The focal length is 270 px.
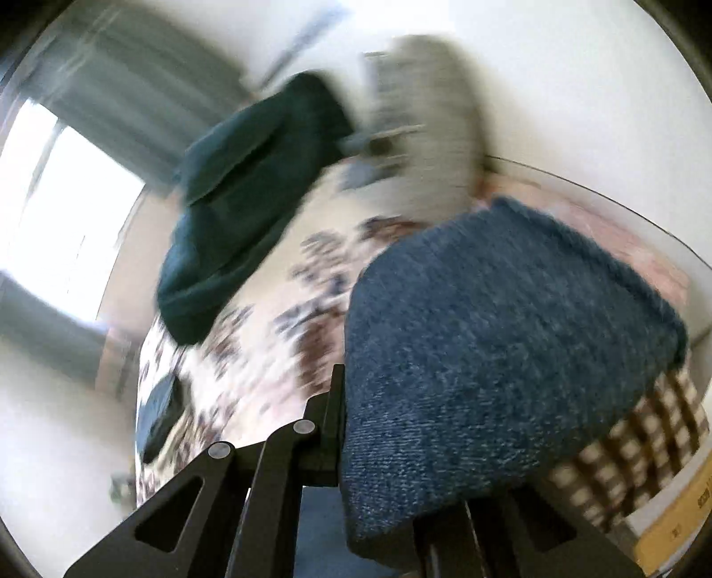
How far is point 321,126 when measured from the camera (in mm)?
594

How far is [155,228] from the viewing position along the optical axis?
55.03 inches

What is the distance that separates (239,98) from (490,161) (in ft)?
5.094

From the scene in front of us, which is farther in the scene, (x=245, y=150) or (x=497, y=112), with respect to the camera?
(x=245, y=150)

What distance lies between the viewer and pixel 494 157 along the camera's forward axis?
10.81 inches

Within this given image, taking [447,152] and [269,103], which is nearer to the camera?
[447,152]

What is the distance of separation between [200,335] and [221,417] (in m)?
0.327

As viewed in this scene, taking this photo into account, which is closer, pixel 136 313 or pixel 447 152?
pixel 447 152

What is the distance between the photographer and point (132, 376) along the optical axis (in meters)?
1.778

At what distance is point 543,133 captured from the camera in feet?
0.632

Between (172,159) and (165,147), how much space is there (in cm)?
9.1

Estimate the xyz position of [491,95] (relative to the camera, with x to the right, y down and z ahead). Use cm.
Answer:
(15.2, -23.1, 20.9)

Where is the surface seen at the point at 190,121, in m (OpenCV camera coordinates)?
(-0.949, -1.042, 1.089)

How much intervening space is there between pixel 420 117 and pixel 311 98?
47.6 cm

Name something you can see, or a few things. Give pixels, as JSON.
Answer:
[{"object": "jeans", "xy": [489, 355]}, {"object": "bed", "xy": [266, 355]}, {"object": "box", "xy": [676, 520]}]

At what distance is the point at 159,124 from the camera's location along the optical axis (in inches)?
39.38

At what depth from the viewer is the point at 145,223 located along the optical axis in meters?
1.345

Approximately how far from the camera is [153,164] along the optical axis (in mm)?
1123
